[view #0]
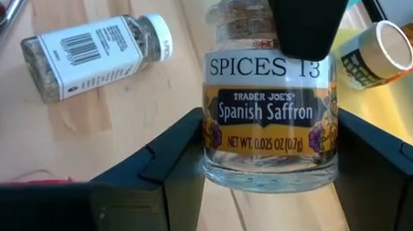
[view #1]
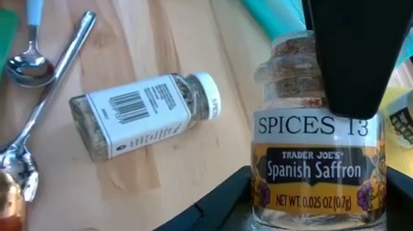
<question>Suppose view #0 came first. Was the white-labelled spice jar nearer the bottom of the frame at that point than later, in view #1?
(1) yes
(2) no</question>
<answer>2</answer>
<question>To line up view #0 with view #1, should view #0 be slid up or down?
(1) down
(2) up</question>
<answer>1</answer>
